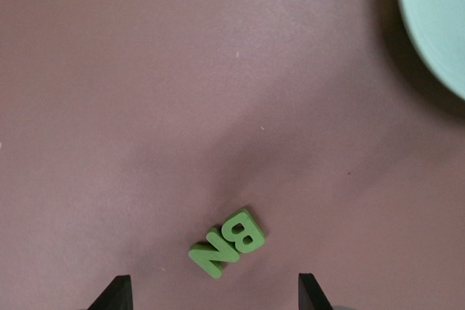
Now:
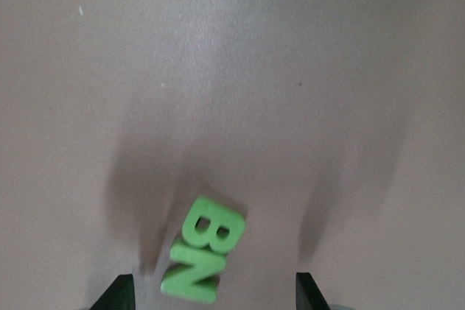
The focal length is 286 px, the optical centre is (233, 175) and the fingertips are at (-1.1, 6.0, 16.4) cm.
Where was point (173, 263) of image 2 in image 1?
[203, 240]
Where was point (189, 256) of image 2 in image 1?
[218, 243]
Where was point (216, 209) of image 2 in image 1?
[251, 224]
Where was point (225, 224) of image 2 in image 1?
[251, 235]
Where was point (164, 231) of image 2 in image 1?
[209, 218]
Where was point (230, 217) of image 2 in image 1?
[257, 233]
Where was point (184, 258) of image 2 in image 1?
[214, 242]
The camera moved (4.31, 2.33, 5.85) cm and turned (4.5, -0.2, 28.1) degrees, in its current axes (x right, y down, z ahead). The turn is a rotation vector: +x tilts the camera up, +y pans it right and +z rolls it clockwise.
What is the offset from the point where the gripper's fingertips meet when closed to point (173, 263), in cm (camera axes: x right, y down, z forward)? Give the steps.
In image 1: (203, 240)
Lens distortion: small
Corrected for the turn = (203, 240) rotated by (-4.5, 0.2, -28.1) degrees = (244, 270)
Disparity in x = 244 − 173 = 71 px
Pixels from centre = 244 − 233 = 11 px
Depth = (focal length × move right − pixels from centre × move ahead) ÷ disparity = (286 × 4.31 − 11 × 5.85) ÷ 71 = (1232.66 − 64.35) ÷ 71 = 1168.31 ÷ 71 = 16.5 cm
Right of the camera = (x − centre x) × depth ÷ focal length = (173 − 233) × 16.5 ÷ 286 = -3.5 cm
Down from the camera = (y − centre y) × depth ÷ focal length = (263 − 175) × 16.5 ÷ 286 = 5.1 cm
Offset = (right, down, depth) − fingertips = (-3.5, 5.1, 16.5) − (-1.1, 6.0, 16.4) = (-2.4, -0.9, 0.1) cm
Between the fingers? maybe
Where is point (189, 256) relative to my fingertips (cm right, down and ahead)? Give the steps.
In image 1: (218, 243)
Lens distortion: small
Corrected for the turn = (218, 243) rotated by (-4.5, 0.2, -28.1) degrees = (259, 265)
Disparity in x = 259 − 189 = 70 px
Pixels from centre = 259 − 233 = 26 px
Depth = (focal length × move right − pixels from centre × move ahead) ÷ disparity = (286 × 4.31 − 26 × 5.85) ÷ 70 = (1232.66 − 152.1) ÷ 70 = 1080.56 ÷ 70 = 15.4 cm
Right of the camera = (x − centre x) × depth ÷ focal length = (189 − 233) × 15.4 ÷ 286 = -2.4 cm
Down from the camera = (y − centre y) × depth ÷ focal length = (256 − 175) × 15.4 ÷ 286 = 4.4 cm
Offset = (right, down, depth) − fingertips = (-2.4, 4.4, 15.4) − (-1.1, 6.0, 16.4) = (-1.3, -1.6, -1.0) cm
Between the fingers? maybe
